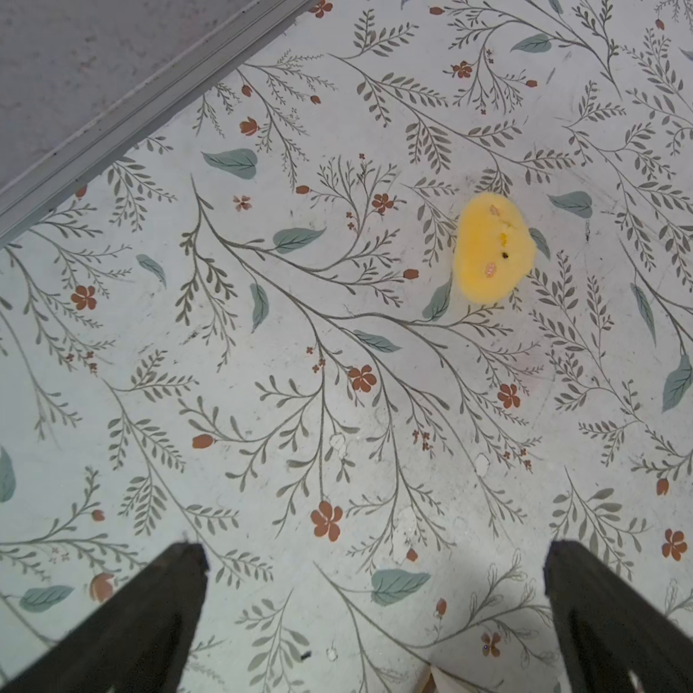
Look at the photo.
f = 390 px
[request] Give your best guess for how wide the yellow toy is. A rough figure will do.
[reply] 2in
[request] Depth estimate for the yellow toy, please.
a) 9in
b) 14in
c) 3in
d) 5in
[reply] a
